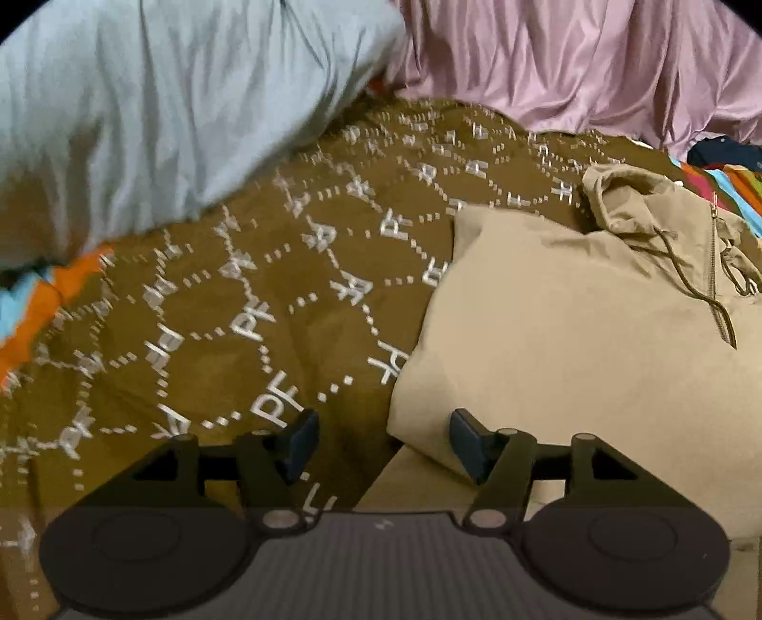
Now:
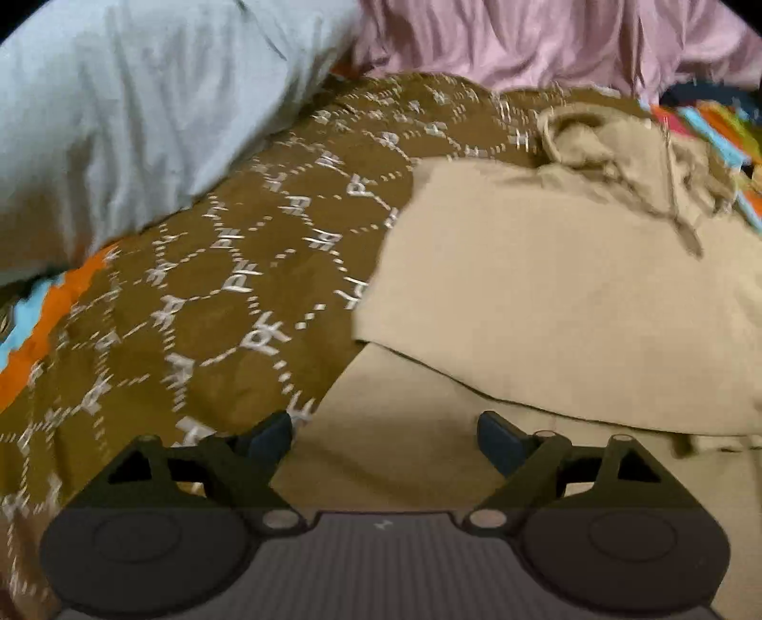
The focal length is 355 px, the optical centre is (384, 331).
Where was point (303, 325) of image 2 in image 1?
[324, 397]
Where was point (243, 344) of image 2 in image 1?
[251, 411]
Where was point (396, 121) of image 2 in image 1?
[433, 152]
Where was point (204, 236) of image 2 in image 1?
[211, 258]
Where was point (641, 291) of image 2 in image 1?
[681, 385]
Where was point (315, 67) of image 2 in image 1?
[352, 80]
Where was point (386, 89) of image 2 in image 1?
[421, 113]
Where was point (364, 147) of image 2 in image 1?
[398, 177]
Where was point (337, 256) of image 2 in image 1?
[367, 314]
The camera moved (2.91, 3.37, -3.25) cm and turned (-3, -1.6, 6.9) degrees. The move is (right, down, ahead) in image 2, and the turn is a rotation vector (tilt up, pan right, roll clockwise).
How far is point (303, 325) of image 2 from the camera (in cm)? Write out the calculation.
In image 1: (324, 397)
Lens distortion: small
Without the rotation = (324, 397) rotated by (3, 1.6, -6.9) degrees = (342, 384)
Disparity in y = 384 - 325 = 59 px
Pixels from centre = 384 - 331 = 53 px
Depth = (focal length * move down - pixels from centre * move ahead) / disparity = (355 * 3.37 - 53 * (-3.25)) / 59 = (1196.35 - (-172.25)) / 59 = 1368.6 / 59 = 23.2 cm
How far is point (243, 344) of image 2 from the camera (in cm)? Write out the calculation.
In image 1: (251, 411)
Lens distortion: too large to triangulate
Estimated depth ≈ 21.9 cm
